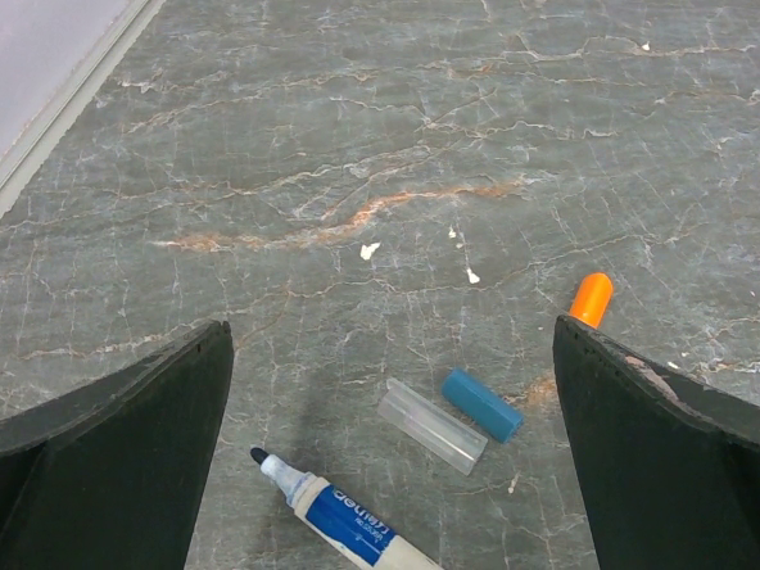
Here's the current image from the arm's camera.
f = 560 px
Question: With the least rotation, the arm should get the orange cap at pixel (591, 298) off the edge of the image. Should the camera yaw left or right?
Answer: Left

Question: If someone looks at this photo as it is, which side, right or left, should they search for the orange cap at pixel (591, 298)?
Answer: Right

Question: With y growing downward, would a filter keeping objects whose y is smaller than the y of the blue cap at pixel (480, 403) keep the orange cap at pixel (591, 298)?
Answer: Yes

